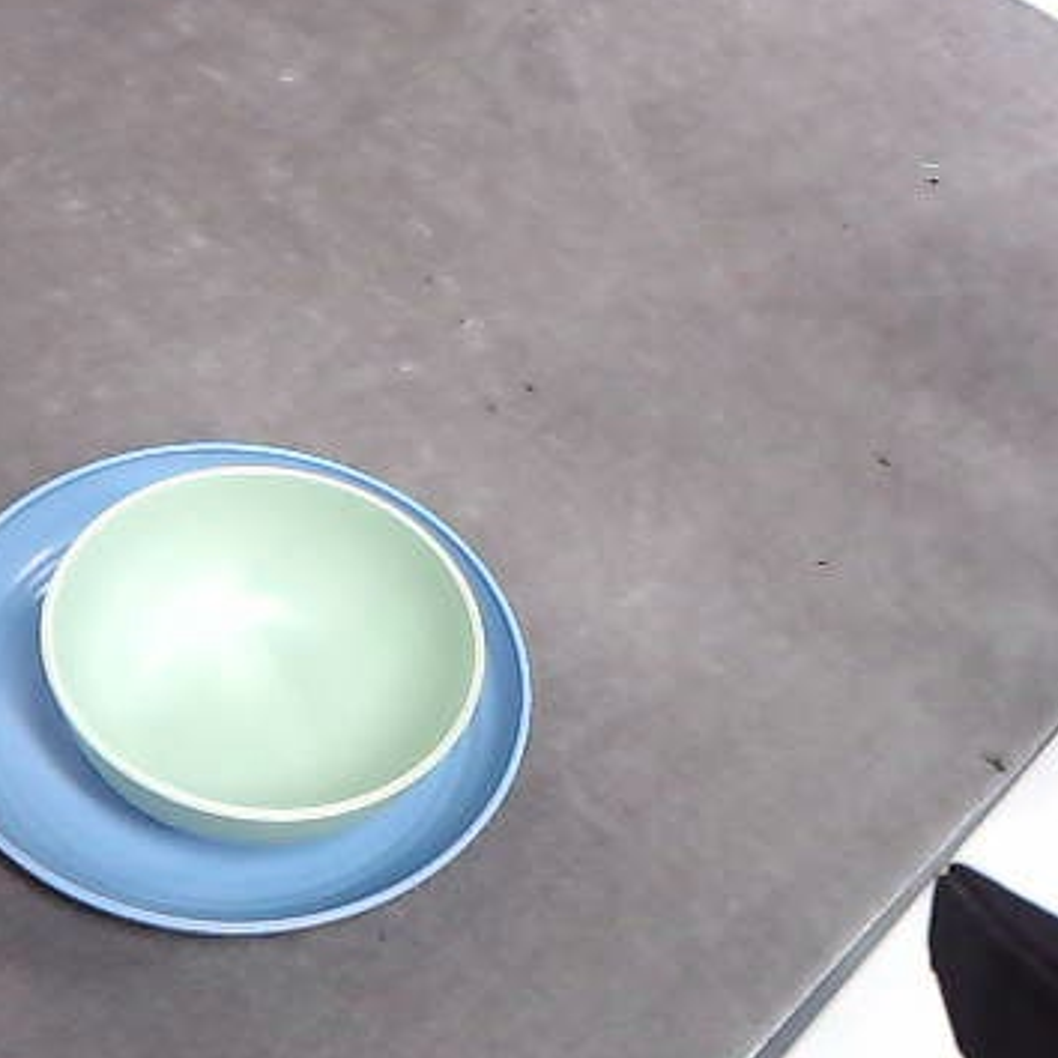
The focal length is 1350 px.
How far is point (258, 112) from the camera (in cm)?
70.1
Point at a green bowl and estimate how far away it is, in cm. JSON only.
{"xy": [264, 644], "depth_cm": 47.8}
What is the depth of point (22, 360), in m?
0.555
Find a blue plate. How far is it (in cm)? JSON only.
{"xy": [25, 784], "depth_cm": 42.8}
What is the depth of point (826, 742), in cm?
50.3
